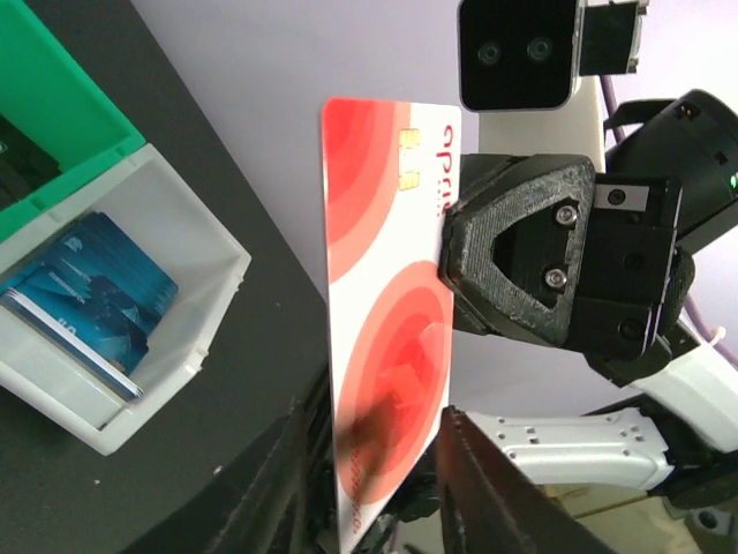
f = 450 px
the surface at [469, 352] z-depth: 73 cm
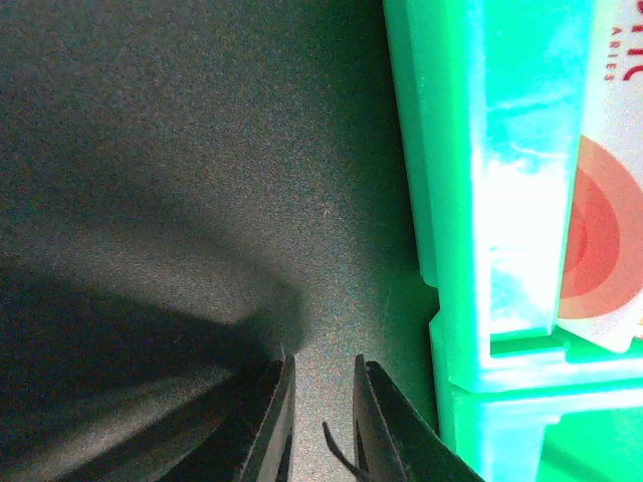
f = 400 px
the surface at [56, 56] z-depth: 5 cm
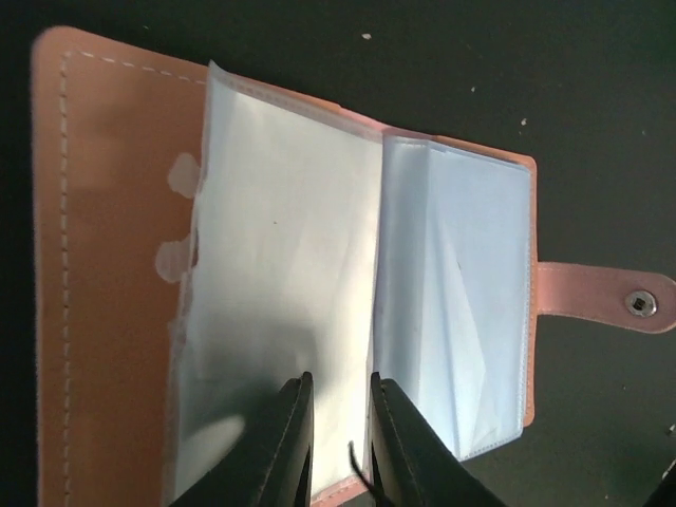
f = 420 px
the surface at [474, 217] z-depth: 13 cm
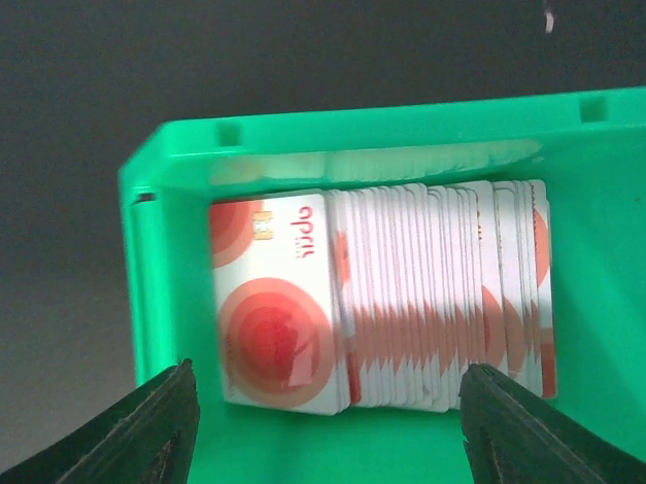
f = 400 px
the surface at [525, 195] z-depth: 15 cm
